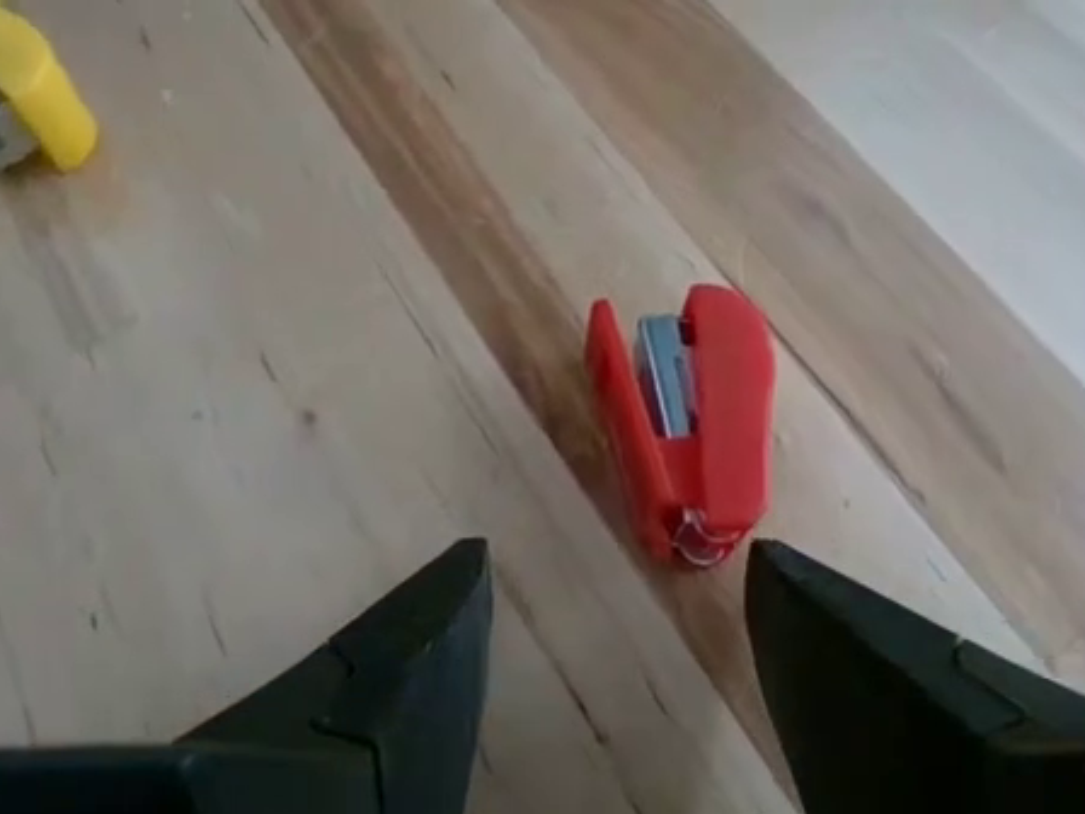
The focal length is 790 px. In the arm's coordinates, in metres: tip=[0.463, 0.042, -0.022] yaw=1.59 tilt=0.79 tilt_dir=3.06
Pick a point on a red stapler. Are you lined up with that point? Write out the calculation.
Red stapler: pixel (684, 415)
Where the gripper would land if it went straight down: (621, 585)
Error right in the picture ≈ 0.006 m
Error up in the picture ≈ 0.019 m
Picture right, in the arm's axes = (cos(yaw), sin(yaw)) = (cos(1.59), sin(1.59)) = (-0.019, 1.000)
Picture up, in the arm's axes = (-sin(yaw), cos(yaw)) = (-1.000, -0.019)
Move = error right × picture right + error up × picture up = 0.006 × (-0.019, 1.000) + 0.019 × (-1.000, -0.019) = (-0.019, 0.006) m
Target = tip + move = (0.463, 0.042) + (-0.019, 0.006) = (0.444, 0.048) m
Distance to move = √((-0.019)² + 0.006²) = 0.01992 m
Lined up (within 0.02 m)? 0.01992 < 0.02, so yes
